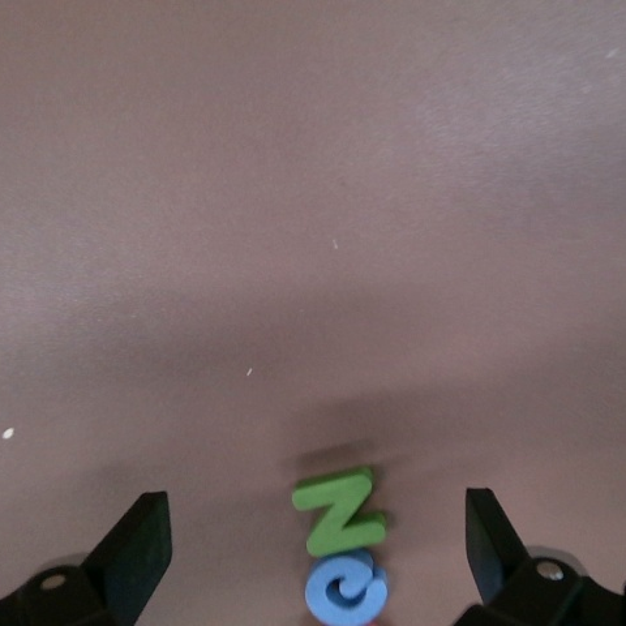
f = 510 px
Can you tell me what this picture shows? A green and a blue letter-like shape lie on a plain brownish-pink surface, between two black gripper fingers at the bottom of the view.
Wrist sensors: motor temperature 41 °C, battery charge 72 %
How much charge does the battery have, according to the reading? 72 %
How far ahead of the fingertips is the flat round blue letter seen at (344, 587), measured along the gripper's pointing direction in mm? 33 mm.
What is the two-direction offset between the gripper axis and the flat round blue letter seen at (344, 587) in mm? 9 mm right, then 54 mm down.
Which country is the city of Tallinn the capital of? Tallinn is the capital of Estonia.
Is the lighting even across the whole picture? No, there are soft shadows in some areas and a faint shine toward the upper right.
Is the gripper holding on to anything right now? No, nothing is gripped.
